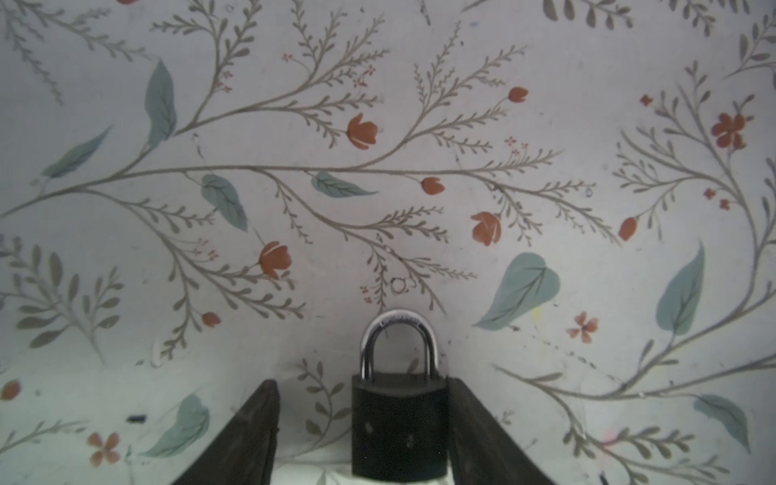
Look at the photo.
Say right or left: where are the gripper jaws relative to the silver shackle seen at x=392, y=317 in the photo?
left

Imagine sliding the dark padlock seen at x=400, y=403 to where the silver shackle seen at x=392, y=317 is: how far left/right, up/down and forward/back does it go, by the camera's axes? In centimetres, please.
left by 0.1, up by 2.1, forward by 1.5

